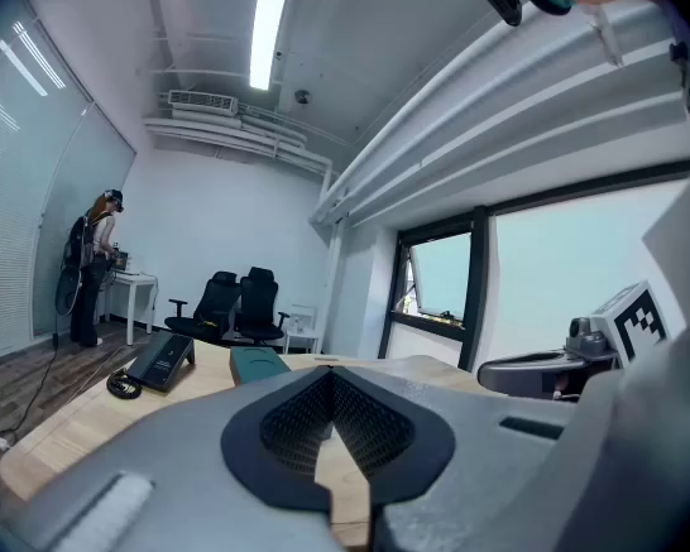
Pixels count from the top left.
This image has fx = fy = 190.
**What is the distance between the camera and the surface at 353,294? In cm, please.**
220.1cm or so.

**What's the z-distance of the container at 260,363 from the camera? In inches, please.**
About 20.1in.

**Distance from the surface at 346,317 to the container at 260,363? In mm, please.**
Around 1768mm, point to point.

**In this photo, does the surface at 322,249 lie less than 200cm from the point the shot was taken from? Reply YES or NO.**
NO

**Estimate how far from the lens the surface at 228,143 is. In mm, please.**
The camera is 2027mm from the surface at 228,143.

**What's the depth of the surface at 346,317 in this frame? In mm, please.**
2241mm from the camera.

